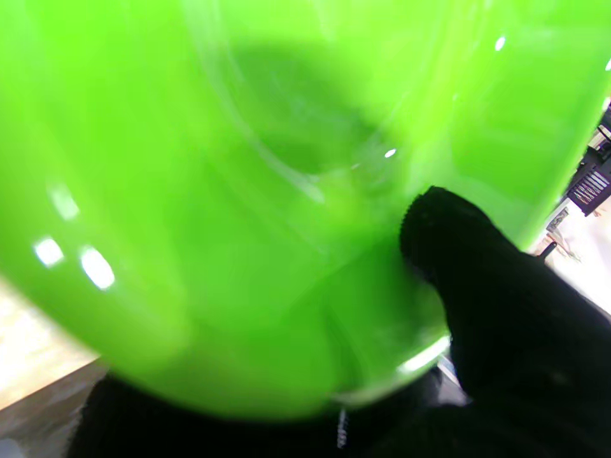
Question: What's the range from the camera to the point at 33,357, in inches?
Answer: 6.0 inches

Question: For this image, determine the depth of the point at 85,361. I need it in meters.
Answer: 0.179 meters

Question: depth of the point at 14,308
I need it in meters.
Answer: 0.126 meters

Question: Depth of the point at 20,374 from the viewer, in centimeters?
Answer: 15.4 centimeters

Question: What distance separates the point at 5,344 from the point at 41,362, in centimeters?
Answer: 2.7 centimeters

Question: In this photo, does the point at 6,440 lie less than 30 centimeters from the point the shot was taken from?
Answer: yes

